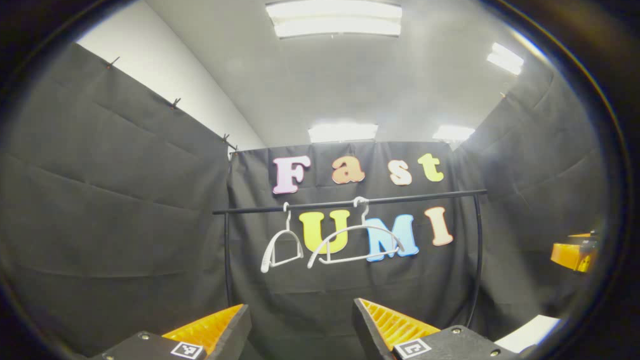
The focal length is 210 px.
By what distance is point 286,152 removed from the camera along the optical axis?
156.9 centimetres

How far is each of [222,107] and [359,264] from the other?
7.135ft

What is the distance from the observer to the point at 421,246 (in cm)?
108.7

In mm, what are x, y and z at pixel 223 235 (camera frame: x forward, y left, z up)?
(1217, 651, -424)

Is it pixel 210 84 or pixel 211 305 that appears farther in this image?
pixel 210 84

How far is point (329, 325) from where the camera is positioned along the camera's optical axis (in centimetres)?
90.7

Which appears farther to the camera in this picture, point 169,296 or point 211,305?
point 211,305

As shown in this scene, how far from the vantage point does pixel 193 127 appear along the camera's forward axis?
3.969 ft

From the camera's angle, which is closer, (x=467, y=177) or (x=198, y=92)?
(x=467, y=177)

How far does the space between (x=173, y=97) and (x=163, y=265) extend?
138.8cm

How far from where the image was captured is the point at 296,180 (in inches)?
56.87

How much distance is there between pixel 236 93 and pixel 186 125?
1466mm

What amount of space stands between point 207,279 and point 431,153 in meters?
1.873

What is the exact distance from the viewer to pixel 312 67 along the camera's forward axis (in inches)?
82.49

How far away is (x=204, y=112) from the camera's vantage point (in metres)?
1.596

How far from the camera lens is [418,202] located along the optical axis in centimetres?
123.2

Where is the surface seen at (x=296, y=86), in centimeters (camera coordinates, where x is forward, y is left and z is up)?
(238.2, 25.9, 140.2)
